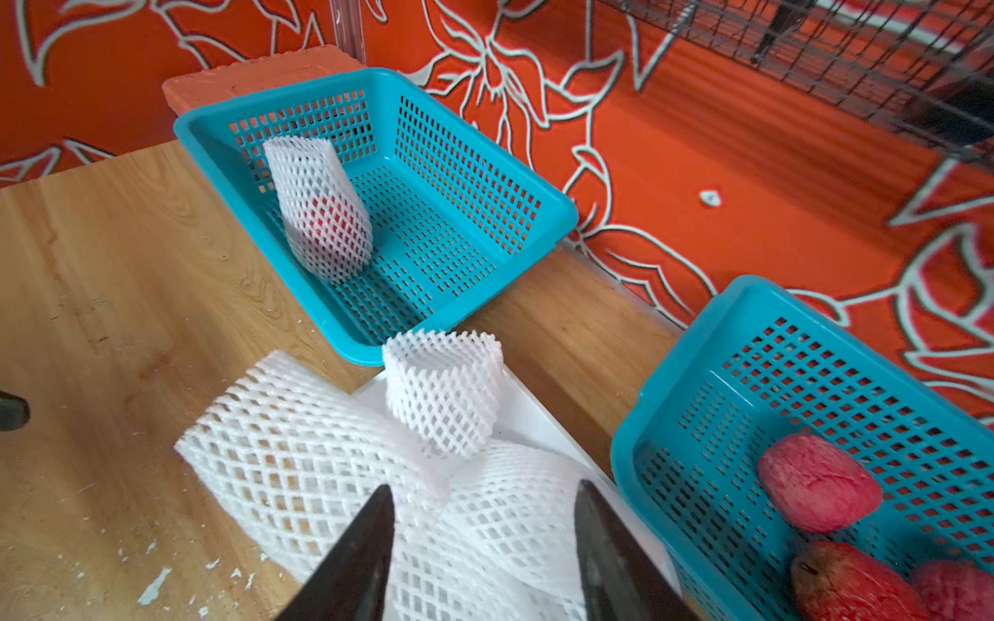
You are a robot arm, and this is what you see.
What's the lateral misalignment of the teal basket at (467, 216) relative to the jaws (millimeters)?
Left 29 mm.

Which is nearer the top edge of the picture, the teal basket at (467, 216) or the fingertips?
The teal basket at (467, 216).

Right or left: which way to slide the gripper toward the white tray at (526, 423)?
Right.

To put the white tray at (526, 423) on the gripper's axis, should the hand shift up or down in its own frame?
Down.

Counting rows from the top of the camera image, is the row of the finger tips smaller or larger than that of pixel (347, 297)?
Larger.

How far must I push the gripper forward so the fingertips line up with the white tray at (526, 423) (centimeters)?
Around 14 cm.

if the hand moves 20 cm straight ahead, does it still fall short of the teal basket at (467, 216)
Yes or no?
Yes.

